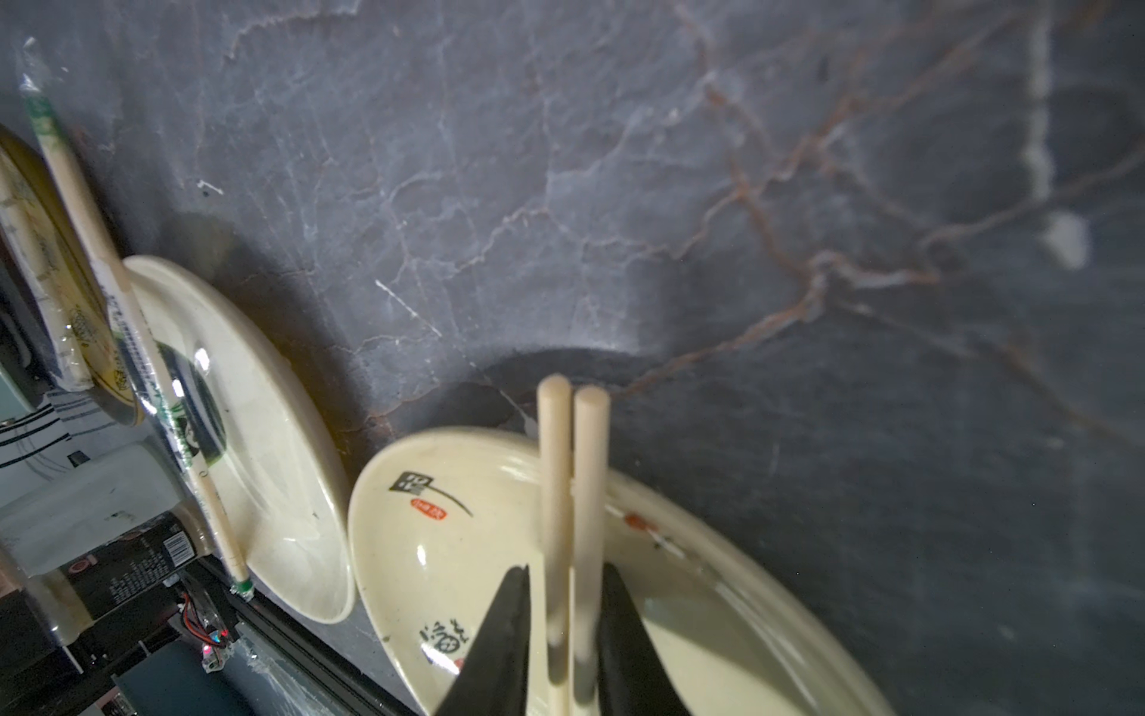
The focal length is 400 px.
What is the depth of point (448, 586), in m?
0.134
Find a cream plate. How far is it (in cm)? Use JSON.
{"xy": [280, 478], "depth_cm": 17.7}
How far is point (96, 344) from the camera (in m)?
0.234
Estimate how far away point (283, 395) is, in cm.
11.5
